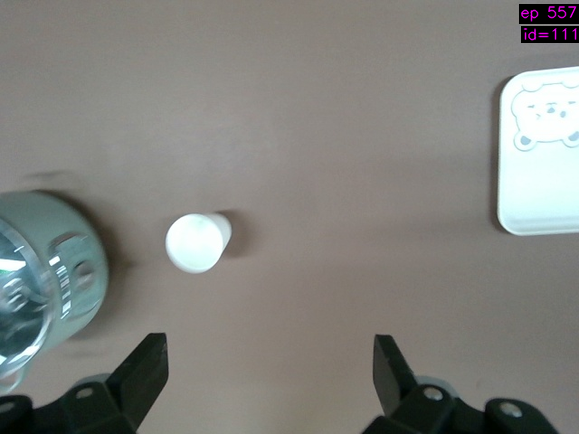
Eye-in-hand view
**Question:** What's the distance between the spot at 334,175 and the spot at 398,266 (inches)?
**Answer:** around 6.6 inches

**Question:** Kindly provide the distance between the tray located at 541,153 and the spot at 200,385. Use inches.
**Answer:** around 25.3 inches

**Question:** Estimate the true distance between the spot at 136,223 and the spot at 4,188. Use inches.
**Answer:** around 9.0 inches

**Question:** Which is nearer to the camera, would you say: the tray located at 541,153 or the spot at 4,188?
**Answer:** the tray located at 541,153

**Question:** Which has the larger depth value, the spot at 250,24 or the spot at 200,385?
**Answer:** the spot at 200,385

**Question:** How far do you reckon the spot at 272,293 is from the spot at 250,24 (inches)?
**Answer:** around 15.7 inches

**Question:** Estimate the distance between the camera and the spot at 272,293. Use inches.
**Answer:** around 22.0 inches

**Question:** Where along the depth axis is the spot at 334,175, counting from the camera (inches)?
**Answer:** around 20.4 inches

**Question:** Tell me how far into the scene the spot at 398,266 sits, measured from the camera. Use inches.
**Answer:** around 21.0 inches

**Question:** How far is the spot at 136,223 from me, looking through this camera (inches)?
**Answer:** around 22.1 inches

